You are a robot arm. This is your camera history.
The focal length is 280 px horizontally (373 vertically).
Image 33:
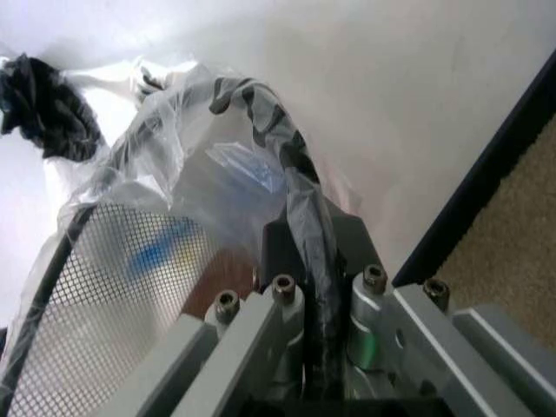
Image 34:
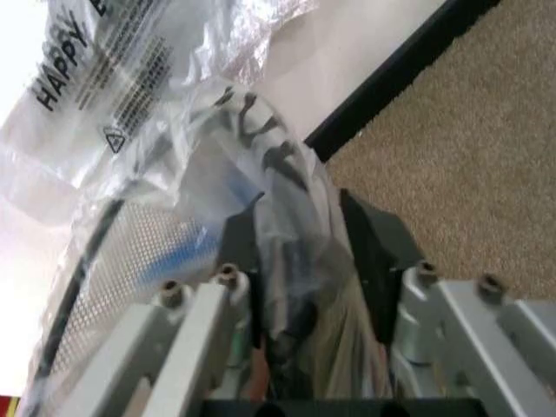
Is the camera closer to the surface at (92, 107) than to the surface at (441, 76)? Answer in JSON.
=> {"estimate": true}
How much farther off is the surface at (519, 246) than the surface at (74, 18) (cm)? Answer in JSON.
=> {"estimate_cm": 4.1}
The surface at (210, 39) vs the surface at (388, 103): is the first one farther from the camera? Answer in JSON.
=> {"estimate": false}
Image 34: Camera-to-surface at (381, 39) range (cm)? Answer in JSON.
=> {"estimate_cm": 35.8}
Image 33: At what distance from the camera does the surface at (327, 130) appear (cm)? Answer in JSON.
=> {"estimate_cm": 39.3}
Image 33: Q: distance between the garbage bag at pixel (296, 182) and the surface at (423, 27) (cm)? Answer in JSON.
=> {"estimate_cm": 35.1}
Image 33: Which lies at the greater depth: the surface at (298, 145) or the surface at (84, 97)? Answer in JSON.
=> {"estimate": "surface at (84, 97)"}
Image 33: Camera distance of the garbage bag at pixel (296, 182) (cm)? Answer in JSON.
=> {"estimate_cm": 10.9}
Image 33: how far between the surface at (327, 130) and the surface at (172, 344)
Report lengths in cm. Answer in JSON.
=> {"estimate_cm": 35.4}
